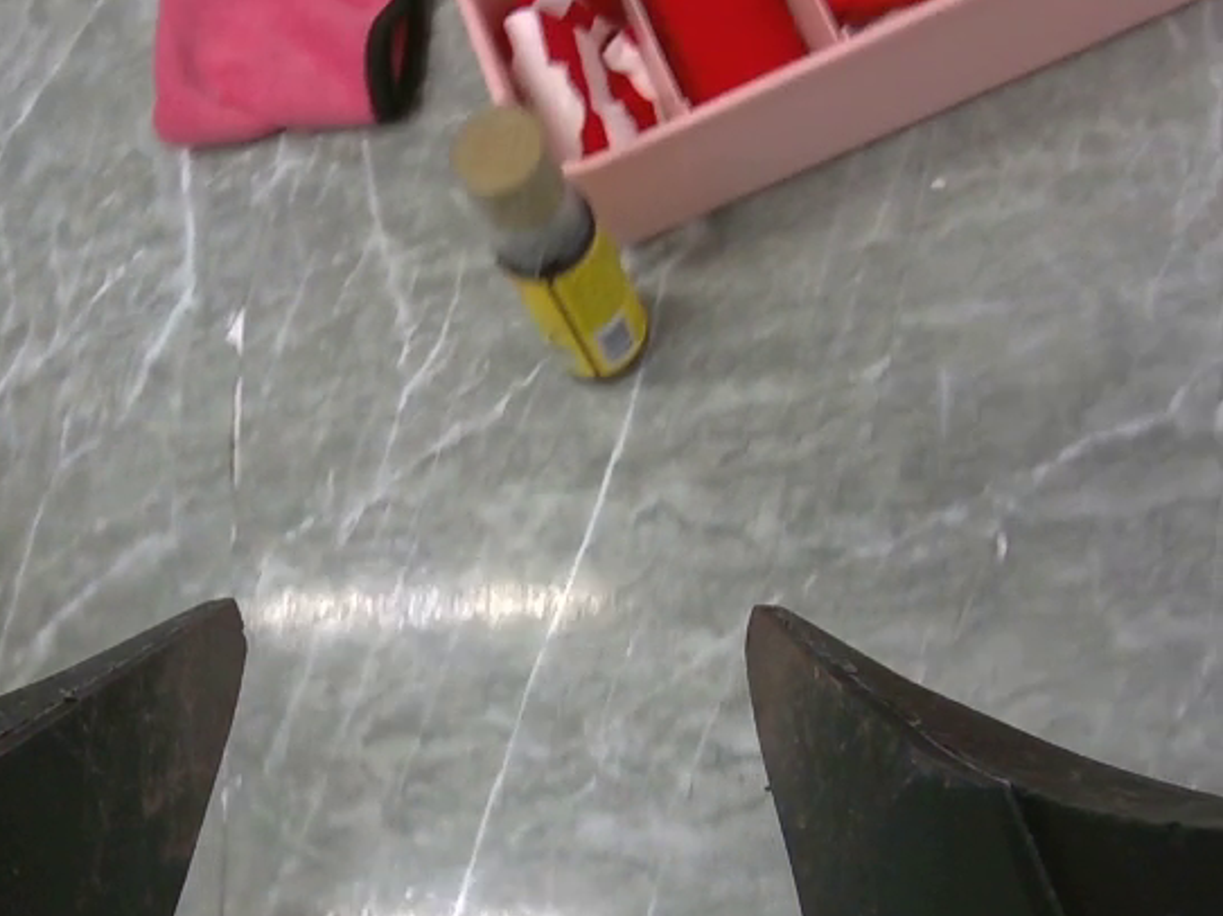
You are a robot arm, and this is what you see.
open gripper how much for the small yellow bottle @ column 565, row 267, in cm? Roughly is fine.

3

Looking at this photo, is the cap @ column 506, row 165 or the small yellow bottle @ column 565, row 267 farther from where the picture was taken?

small yellow bottle

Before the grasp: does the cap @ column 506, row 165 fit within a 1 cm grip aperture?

no

